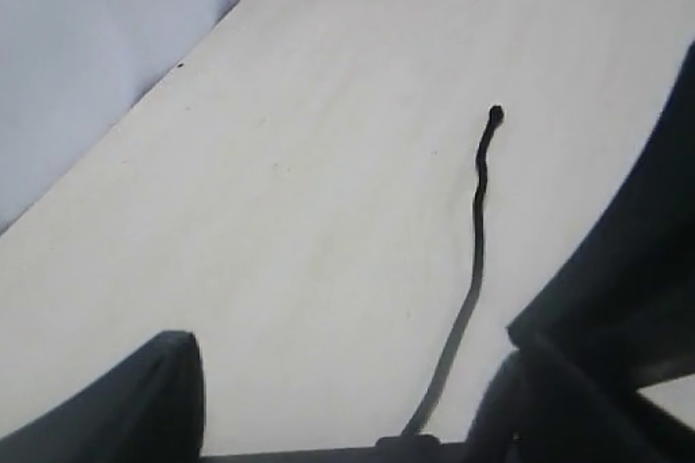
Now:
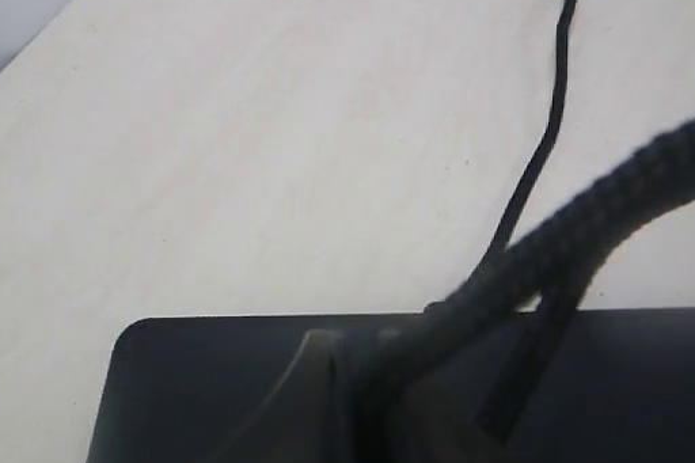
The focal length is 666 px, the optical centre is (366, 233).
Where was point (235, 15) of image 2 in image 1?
[204, 189]
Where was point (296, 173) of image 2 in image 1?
[259, 326]
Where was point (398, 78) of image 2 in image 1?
[346, 242]
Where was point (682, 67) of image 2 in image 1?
[573, 233]
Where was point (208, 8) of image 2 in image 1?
[180, 183]
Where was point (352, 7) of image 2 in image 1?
[305, 182]
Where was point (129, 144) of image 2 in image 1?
[108, 303]
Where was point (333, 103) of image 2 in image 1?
[290, 264]
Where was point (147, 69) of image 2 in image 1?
[125, 236]
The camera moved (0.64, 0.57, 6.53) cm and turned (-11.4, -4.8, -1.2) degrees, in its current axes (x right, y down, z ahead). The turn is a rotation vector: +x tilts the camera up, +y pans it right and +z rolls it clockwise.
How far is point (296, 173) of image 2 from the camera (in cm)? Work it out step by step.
Match in image 1: (259, 326)
Lens distortion: small
Without the rotation = (259, 326) rotated by (11.4, 4.8, 1.2) degrees = (316, 191)
Disparity in x = 316 - 296 = 20 px
Pixels from centre = 316 - 366 = -50 px
Depth = (focal length * move right - pixels from centre * move ahead) / disparity = (666 * 0.64 - (-50) * 6.53) / 20 = (426.24 - (-326.5)) / 20 = 752.74 / 20 = 37.6 cm
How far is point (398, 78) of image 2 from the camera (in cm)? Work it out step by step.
Match in image 1: (346, 242)
Lens distortion: small
Without the rotation = (346, 242) rotated by (11.4, 4.8, 1.2) degrees = (403, 108)
Disparity in y = 108 - 78 = 30 px
Pixels from centre = 108 - 233 = -125 px
Depth = (focal length * move down - pixels from centre * move ahead) / disparity = (666 * 0.57 - (-125) * 6.53) / 30 = (379.62 - (-816.25)) / 30 = 1195.87 / 30 = 39.9 cm
